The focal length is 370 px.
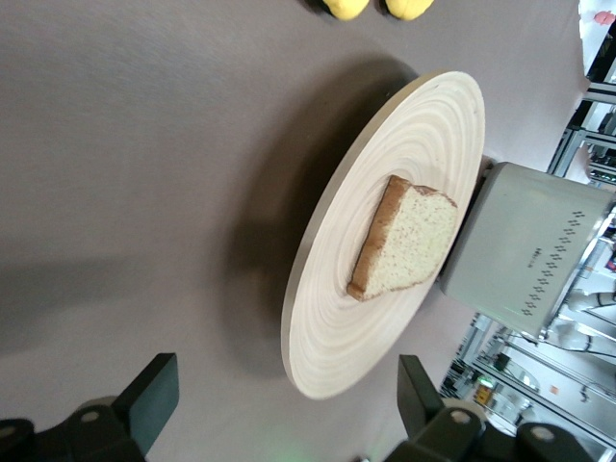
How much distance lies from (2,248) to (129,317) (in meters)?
0.068

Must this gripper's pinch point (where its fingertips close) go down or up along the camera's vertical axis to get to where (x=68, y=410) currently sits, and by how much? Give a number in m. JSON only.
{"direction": "down", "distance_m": 0.025}

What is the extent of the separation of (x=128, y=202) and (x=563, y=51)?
823 mm

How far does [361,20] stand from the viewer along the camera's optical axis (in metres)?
0.233

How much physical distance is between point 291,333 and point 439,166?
0.228m

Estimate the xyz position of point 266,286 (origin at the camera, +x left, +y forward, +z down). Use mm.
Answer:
(32, 269, 37)

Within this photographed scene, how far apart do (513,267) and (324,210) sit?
1.501 ft

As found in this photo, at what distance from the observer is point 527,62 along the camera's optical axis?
541 millimetres

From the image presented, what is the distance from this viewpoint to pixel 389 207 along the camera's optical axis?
1.023ft

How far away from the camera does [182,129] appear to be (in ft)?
0.560

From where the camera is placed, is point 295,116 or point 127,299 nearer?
point 127,299

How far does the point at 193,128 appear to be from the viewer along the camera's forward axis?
0.175 m

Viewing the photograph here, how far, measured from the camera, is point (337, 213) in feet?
0.851

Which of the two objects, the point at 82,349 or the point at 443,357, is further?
the point at 443,357

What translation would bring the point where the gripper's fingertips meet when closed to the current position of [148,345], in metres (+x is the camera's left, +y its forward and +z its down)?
(0.080, 0.042, -0.001)

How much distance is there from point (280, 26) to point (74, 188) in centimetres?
12.5

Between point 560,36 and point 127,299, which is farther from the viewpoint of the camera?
point 560,36

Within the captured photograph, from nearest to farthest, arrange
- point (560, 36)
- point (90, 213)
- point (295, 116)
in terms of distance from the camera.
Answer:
point (90, 213) < point (295, 116) < point (560, 36)

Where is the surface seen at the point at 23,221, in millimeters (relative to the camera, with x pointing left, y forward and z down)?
(106, 136, -5)

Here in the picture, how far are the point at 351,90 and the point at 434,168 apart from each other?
0.146 meters

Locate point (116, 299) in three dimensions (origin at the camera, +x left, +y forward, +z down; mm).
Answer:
(94, 180, 31)

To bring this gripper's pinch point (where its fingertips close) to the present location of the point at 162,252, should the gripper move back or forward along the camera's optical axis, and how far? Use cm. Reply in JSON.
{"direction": "forward", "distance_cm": 2.5}

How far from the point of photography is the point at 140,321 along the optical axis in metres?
0.196

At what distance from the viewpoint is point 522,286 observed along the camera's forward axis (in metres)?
0.548

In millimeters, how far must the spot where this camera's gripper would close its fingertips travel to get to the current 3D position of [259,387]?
174

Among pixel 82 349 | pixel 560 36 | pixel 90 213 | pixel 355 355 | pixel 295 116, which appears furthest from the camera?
pixel 560 36

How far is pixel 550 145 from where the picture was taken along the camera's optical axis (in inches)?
39.54
